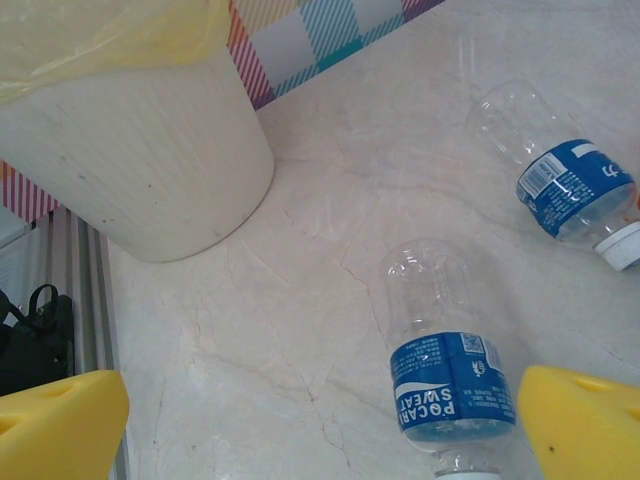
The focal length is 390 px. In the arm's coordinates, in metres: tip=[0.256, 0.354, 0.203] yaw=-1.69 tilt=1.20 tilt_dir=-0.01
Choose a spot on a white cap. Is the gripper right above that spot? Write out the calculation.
White cap: at (618, 249)
Where the gripper would land: below the image
Offset right in the image ≈ 0.159 m
Offset up in the image ≈ 0.130 m
Image right, in the arm's axes = (cos(yaw), sin(yaw)) = (cos(-1.69), sin(-1.69)) = (-0.119, -0.993)
Image up, in the arm's axes = (-sin(yaw), cos(yaw)) = (0.993, -0.119)
Move = offset right * image right + offset up * image up = 0.159 * (-0.119, -0.993) + 0.130 * (0.993, -0.119) = (0.110, -0.173) m
Goal = tip + move = (0.256, 0.354) + (0.110, -0.173) = (0.366, 0.181) m
Length of the move = sqrt(0.110^2 + (-0.173)^2) = 0.205 m
Lined up (within 0.02 m)? 0.205 >= 0.02, so no
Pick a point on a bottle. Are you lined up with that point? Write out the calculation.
Bottle: at (578, 194)
Where the gripper would land: below the image
Offset right in the image ≈ 0.142 m
Offset up in the image ≈ 0.159 m
Image right, in the arm's axes = (cos(yaw), sin(yaw)) = (cos(-1.69), sin(-1.69)) = (-0.119, -0.993)
Image up, in the arm's axes = (-sin(yaw), cos(yaw)) = (0.993, -0.119)
Move = offset right * image right + offset up * image up = 0.142 * (-0.119, -0.993) + 0.159 * (0.993, -0.119) = (0.141, -0.160) m
Goal = tip + move = (0.256, 0.354) + (0.141, -0.160) = (0.397, 0.194) m
Length of the move = sqrt(0.141^2 + (-0.160)^2) = 0.213 m
Lined up (within 0.02 m)? 0.213 >= 0.02, so no
